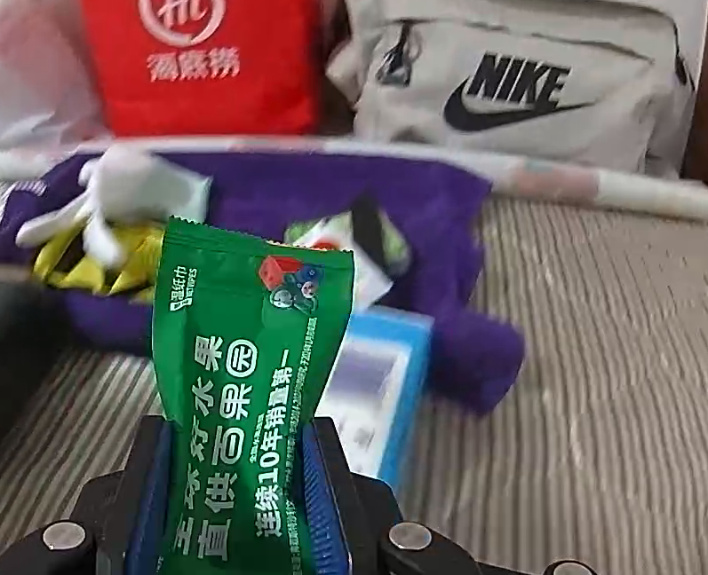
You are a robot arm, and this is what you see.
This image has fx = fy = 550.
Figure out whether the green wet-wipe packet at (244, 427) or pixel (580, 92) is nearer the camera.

The green wet-wipe packet at (244, 427).

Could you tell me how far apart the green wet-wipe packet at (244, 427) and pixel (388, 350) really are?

5.7 inches.

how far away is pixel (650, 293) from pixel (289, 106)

14.6 inches.

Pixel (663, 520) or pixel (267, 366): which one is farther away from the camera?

Pixel (663, 520).

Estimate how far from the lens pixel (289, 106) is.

20.4 inches.

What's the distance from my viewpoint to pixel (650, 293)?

15.0 inches.

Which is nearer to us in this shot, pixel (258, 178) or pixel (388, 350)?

Pixel (388, 350).

